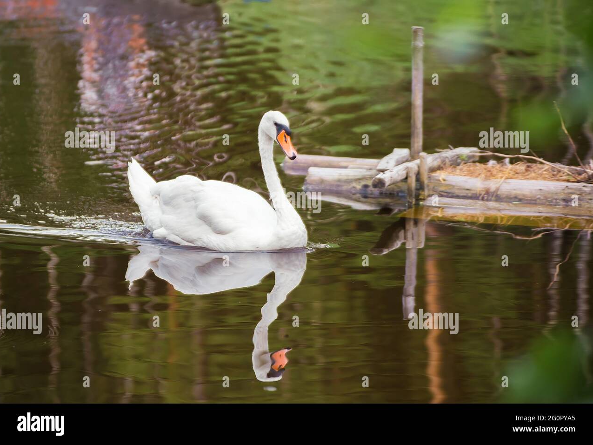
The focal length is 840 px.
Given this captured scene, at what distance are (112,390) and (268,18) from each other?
23.0 m

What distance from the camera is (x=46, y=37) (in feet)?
72.0

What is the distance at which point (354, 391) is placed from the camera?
206 inches

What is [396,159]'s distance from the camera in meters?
11.0

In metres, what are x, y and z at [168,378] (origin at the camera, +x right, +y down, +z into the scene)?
(-0.84, 1.01, 5.50)

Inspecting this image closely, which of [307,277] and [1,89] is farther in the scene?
[1,89]

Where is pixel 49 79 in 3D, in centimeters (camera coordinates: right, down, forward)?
(-517, -300, 1765)

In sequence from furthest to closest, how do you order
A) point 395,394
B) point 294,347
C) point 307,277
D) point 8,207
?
point 8,207
point 307,277
point 294,347
point 395,394

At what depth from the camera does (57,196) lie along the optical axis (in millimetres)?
10905

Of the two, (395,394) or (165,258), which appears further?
(165,258)

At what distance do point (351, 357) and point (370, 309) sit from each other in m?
1.12

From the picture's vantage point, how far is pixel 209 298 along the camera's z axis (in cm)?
733

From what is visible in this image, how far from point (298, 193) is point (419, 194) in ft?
5.50

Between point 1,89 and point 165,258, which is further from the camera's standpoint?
point 1,89

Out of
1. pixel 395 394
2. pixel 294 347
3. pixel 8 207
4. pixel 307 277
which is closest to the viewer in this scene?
pixel 395 394

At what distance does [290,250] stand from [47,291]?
7.93ft

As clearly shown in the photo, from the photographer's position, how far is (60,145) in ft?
44.0

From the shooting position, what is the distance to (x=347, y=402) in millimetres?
5047

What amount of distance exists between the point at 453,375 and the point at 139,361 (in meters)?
2.14

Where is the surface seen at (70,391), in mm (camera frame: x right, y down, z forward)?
(-1427, 1065, 5320)

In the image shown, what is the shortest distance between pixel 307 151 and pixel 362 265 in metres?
5.34

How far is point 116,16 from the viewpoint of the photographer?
1019 inches

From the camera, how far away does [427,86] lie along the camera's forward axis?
1714 centimetres
